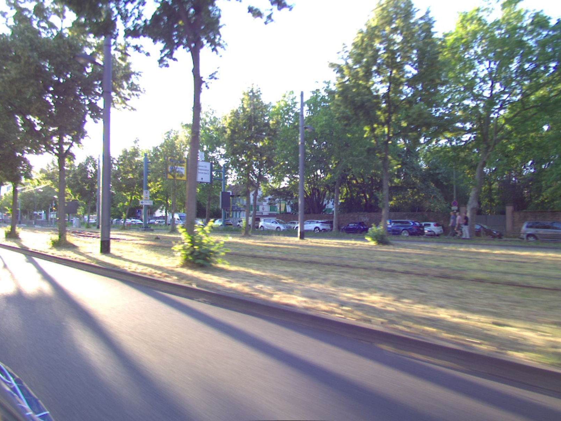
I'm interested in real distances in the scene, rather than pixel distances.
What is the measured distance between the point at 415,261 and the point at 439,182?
40556mm

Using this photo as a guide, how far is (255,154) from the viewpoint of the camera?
21.6 metres

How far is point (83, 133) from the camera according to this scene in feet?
56.3

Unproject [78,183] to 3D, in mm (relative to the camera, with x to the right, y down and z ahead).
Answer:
(-24968, -3221, 44065)

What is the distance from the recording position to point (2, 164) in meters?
23.3

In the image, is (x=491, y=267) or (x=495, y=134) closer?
(x=491, y=267)

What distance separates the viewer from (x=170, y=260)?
37.1 ft

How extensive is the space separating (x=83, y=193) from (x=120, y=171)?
11107 mm

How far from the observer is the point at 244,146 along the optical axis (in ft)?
68.8

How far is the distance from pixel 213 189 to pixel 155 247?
38932 millimetres

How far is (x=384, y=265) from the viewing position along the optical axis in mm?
9913

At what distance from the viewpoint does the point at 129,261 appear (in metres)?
10.6

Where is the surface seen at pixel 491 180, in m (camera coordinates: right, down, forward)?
(34.71, -4.76, 56.52)

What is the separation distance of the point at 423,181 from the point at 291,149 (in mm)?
21318

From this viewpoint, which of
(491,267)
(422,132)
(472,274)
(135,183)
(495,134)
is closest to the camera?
(472,274)

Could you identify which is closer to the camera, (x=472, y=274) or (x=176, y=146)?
(x=472, y=274)

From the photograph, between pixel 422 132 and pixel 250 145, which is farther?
pixel 250 145

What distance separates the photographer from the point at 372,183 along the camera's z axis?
46852 millimetres

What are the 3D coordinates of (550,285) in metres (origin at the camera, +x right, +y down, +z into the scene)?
(5.55, 1.48, 7.02)

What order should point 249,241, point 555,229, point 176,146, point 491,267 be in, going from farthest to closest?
point 176,146, point 555,229, point 249,241, point 491,267

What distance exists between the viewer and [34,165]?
2125 centimetres

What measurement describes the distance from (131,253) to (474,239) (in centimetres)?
2033

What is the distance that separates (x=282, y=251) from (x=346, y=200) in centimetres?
3677
